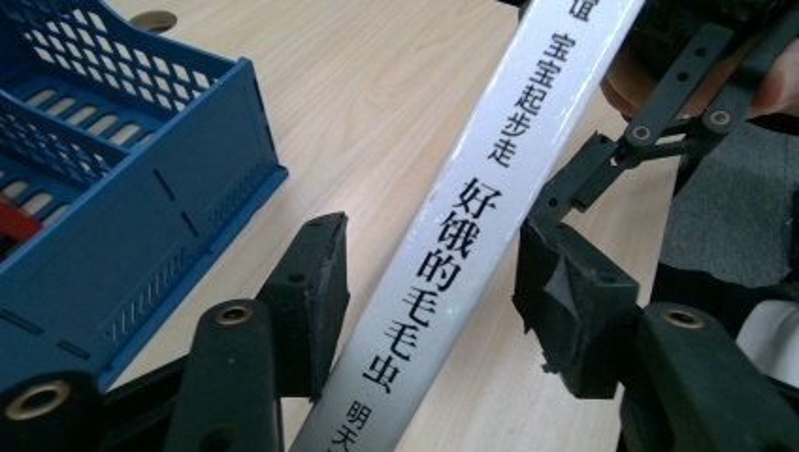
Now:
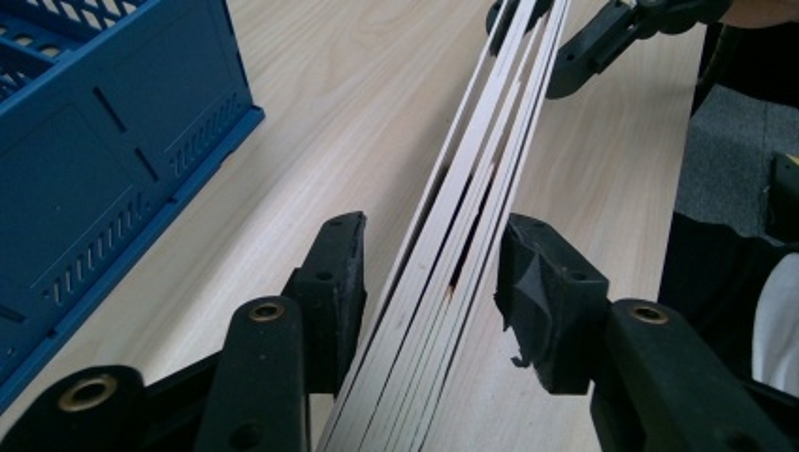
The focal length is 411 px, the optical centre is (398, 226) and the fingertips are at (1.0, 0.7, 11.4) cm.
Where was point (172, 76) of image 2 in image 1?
[213, 151]
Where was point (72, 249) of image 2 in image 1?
[129, 298]
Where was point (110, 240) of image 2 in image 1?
[157, 288]
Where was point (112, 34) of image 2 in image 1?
[170, 127]
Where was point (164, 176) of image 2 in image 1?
[203, 231]
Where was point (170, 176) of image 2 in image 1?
[208, 231]
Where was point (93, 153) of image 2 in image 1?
[149, 220]
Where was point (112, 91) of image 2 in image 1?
[167, 170]
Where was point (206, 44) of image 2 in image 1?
[241, 122]
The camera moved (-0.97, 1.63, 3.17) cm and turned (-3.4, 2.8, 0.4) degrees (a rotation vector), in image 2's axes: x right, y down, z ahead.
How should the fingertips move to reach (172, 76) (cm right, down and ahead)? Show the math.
Same point in image 1: (213, 151)
Lens distortion: small
Without the rotation = (213, 151) rotated by (3.4, -2.8, -0.4) degrees = (185, 125)
Disparity in y = 125 − 76 = 49 px
Pixels from centre = 125 − 226 = -101 px
Depth = (focal length × move down − pixels from centre × move ahead) / disparity = (411 × 1.63 − (-101) × 3.17) / 49 = (669.93 − (-320.17)) / 49 = 990.1 / 49 = 20.2 cm
Right of the camera = (x − centre x) × depth / focal length = (172 − 398) × 20.2 / 411 = -11.1 cm
Down from the camera = (y − centre y) × depth / focal length = (76 − 226) × 20.2 / 411 = -7.4 cm
Offset = (right, down, depth) − fingertips = (-11.1, -7.4, 20.2) − (1.0, 0.7, 11.4) = (-12.1, -8.1, 8.8) cm
Would the fingertips close on that exact spot? no
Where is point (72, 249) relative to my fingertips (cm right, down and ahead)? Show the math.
Same point in image 1: (129, 298)
Lens distortion: small
Without the rotation = (129, 298) rotated by (3.4, -2.8, -0.4) degrees = (102, 277)
Disparity in x = 102 − 72 = 30 px
Pixels from centre = 102 − 398 = -296 px
Depth = (focal length × move right − pixels from centre × move ahead) / disparity = (411 × (-0.97) − (-296) × 3.17) / 30 = (-398.67 − (-938.32)) / 30 = 539.65 / 30 = 18.0 cm
Right of the camera ≈ -14.5 cm
Down from the camera ≈ 1.0 cm
Offset = (right, down, depth) − fingertips = (-14.5, 1.0, 18.0) − (1.0, 0.7, 11.4) = (-15.5, 0.3, 6.6) cm
Would the fingertips close on that exact spot? no
